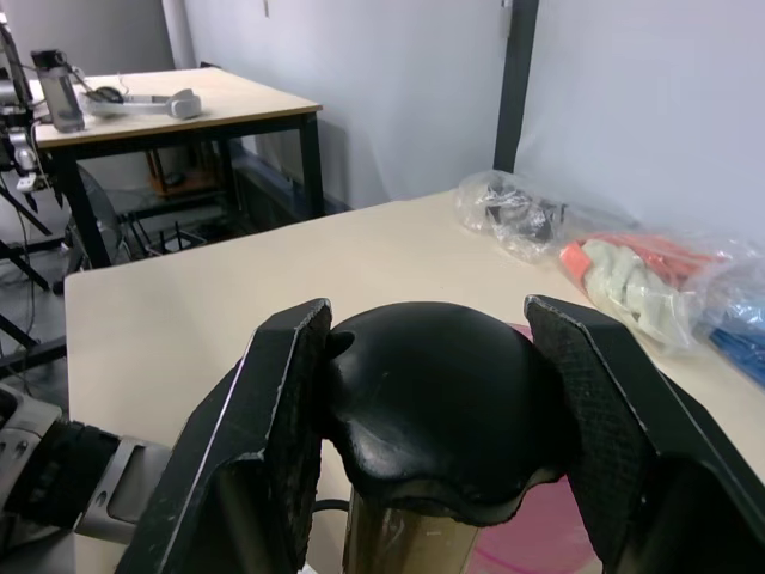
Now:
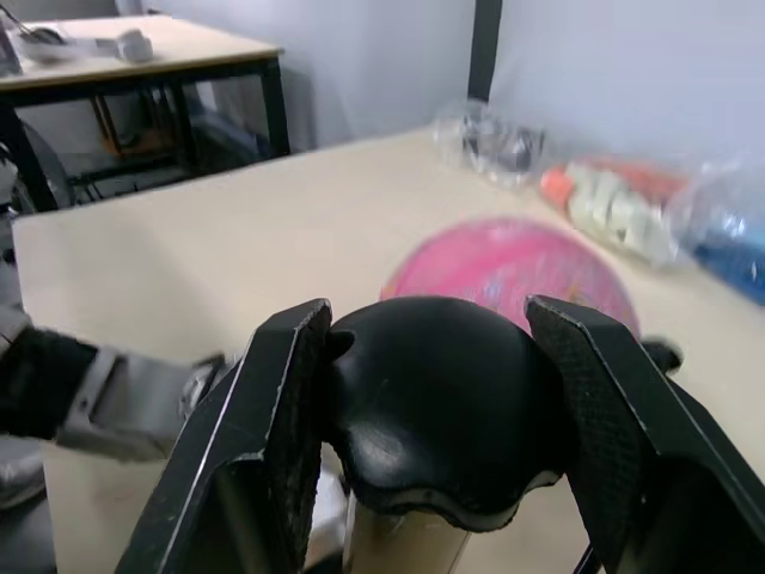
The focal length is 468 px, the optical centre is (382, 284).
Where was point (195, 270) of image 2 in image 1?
[225, 333]
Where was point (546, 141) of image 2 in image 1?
[567, 214]
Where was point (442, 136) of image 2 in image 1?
[466, 204]
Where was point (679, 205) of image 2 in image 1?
[695, 288]
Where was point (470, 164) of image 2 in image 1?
[492, 233]
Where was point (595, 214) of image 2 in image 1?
[611, 292]
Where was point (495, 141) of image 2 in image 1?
[516, 211]
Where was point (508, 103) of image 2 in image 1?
[532, 173]
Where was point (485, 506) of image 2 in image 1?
on the gripper
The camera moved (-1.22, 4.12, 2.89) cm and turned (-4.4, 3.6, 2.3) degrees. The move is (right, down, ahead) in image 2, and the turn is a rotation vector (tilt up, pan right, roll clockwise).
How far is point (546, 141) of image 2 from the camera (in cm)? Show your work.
Match in image 1: (567, 214)
Lens distortion: small
With the camera's turn undone = (567, 214) rotated by (4.4, -3.6, -2.3) degrees = (533, 172)
Parallax in y = 172 − 141 = 31 px
Pixels from centre = 172 − 284 = -112 px
Depth = (focal length × move down − pixels from centre × move ahead) ÷ parallax = (468 × 4.12 − (-112) × 2.89) ÷ 31 = (1928.16 − (-323.68)) ÷ 31 = 2251.84 ÷ 31 = 72.6 cm
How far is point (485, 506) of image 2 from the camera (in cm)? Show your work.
Match in image 1: it moves with the camera, so can't triangulate
Estimated depth ≈ 6.5 cm
